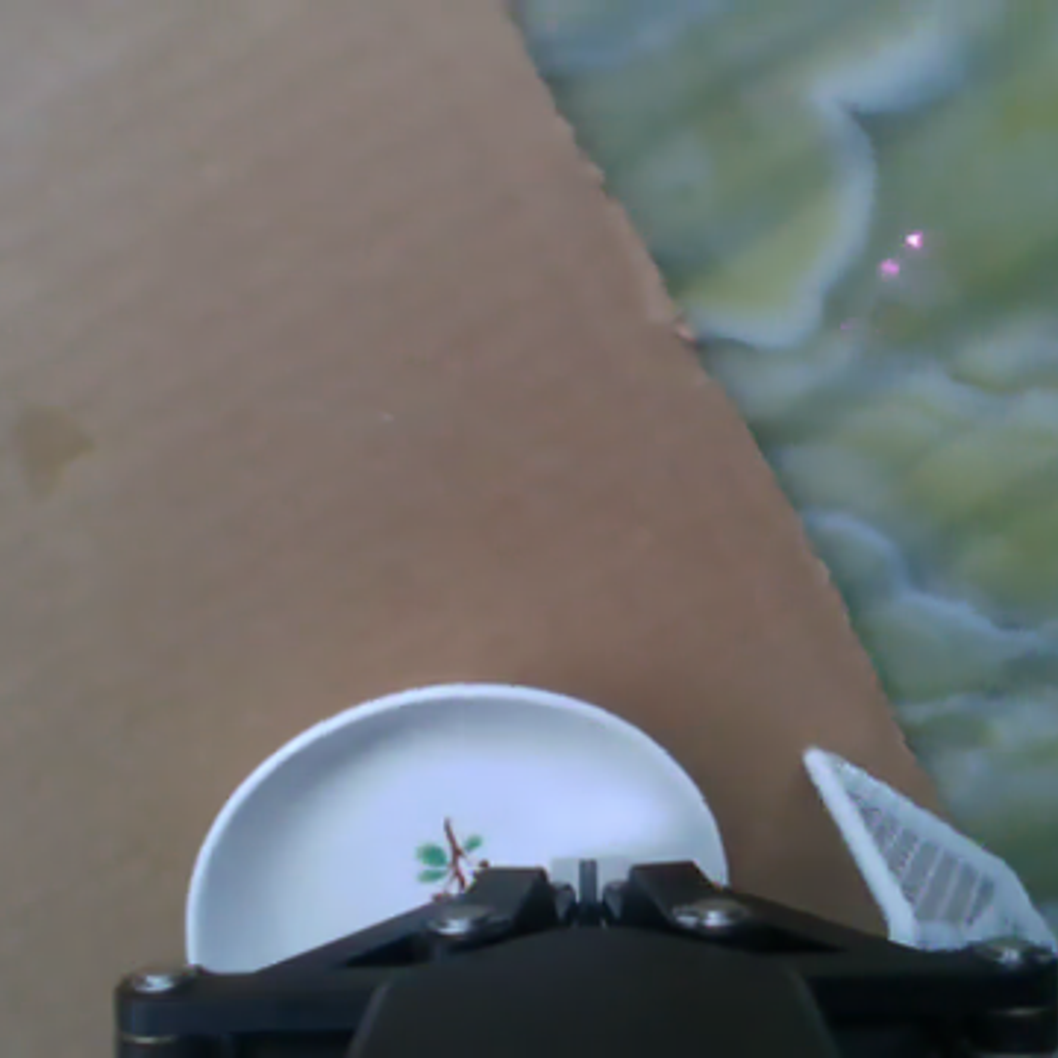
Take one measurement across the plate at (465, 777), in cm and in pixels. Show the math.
Real span ≈ 8.7 cm
Edges: (200, 855), (676, 764)
Span in the image = √((676 − 200)² + (855 − 764)²) = 485 px
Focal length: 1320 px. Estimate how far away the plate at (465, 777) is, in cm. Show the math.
Distance = focal length × real span ÷ span in the image = 1320 × 8.7 ÷ 485 = 23.7 cm
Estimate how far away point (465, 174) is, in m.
0.22
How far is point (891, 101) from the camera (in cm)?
23.3
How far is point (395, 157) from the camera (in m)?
0.22
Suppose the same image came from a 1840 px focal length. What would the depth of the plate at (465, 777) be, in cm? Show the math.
Distance = focal length × real span ÷ span in the image = 1840 × 8.7 ÷ 485 = 33.0 cm
